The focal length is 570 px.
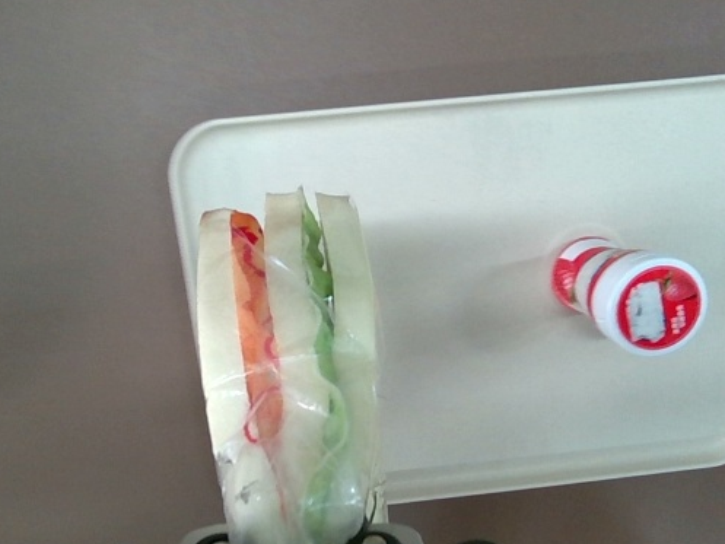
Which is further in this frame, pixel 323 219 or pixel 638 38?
pixel 638 38

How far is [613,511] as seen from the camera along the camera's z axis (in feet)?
1.380

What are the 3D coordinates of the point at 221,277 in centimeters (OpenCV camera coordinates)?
(-3.9, 0.2, 15.4)

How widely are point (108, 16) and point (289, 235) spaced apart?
0.798 ft

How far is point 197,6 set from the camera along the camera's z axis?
325 millimetres

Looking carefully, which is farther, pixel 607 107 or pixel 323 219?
pixel 607 107

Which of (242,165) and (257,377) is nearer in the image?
(257,377)

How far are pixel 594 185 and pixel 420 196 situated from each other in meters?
0.112

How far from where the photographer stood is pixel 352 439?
132 millimetres

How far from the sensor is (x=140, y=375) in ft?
1.202

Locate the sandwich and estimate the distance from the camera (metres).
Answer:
[289, 416], 0.130 metres

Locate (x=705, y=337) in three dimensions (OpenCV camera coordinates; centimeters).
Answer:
(23.7, 4.6, 39.6)

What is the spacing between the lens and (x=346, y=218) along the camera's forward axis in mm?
173

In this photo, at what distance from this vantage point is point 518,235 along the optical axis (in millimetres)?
369

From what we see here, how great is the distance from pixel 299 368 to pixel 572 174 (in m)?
0.284

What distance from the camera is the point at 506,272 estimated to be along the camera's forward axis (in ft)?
1.224

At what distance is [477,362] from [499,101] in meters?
0.169

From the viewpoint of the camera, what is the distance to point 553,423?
400mm
